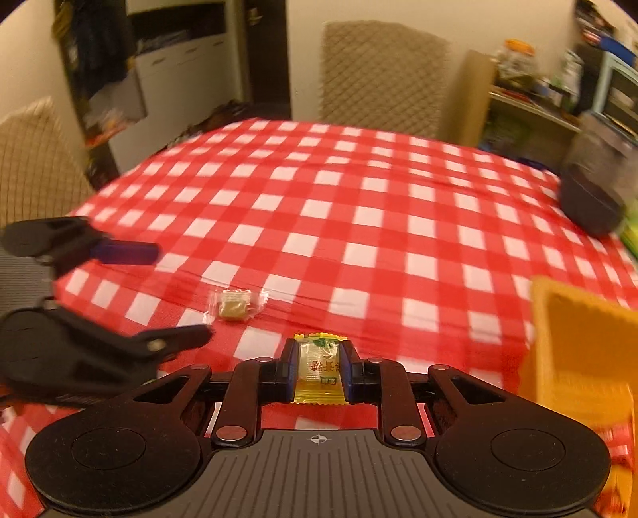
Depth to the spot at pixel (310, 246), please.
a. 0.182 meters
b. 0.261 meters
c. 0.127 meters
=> b
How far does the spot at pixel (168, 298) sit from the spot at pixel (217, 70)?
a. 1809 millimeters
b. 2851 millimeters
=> b
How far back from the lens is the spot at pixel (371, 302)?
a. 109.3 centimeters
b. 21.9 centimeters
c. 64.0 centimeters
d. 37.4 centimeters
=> b
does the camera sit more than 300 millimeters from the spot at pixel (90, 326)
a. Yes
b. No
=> b
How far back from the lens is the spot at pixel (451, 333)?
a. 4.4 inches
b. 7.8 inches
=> b
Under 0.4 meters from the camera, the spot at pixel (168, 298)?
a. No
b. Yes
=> b
